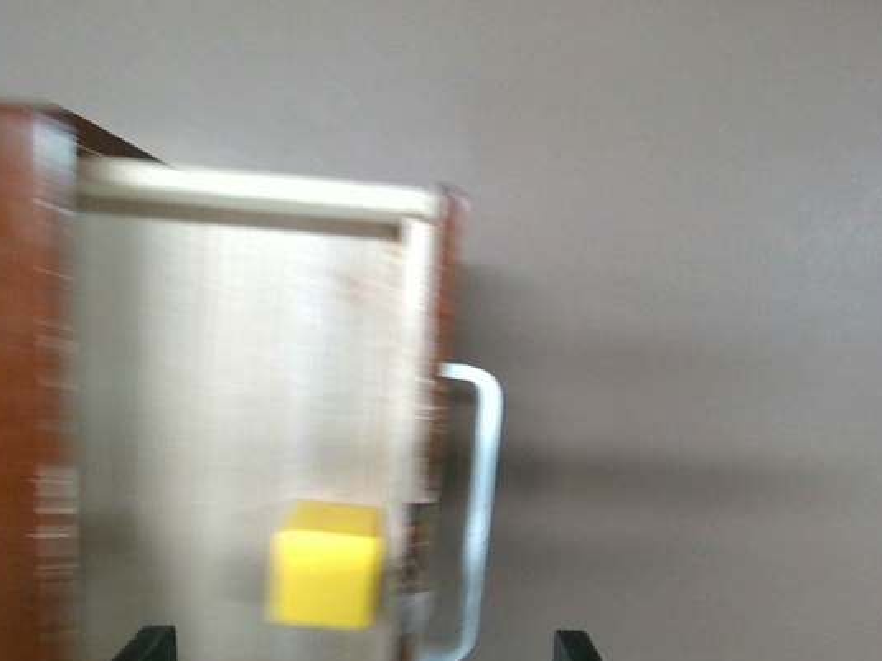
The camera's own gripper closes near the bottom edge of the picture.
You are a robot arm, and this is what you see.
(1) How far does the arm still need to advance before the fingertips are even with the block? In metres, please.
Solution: 0.149 m more.
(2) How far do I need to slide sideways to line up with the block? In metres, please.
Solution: Just about 0.029 m to the left.
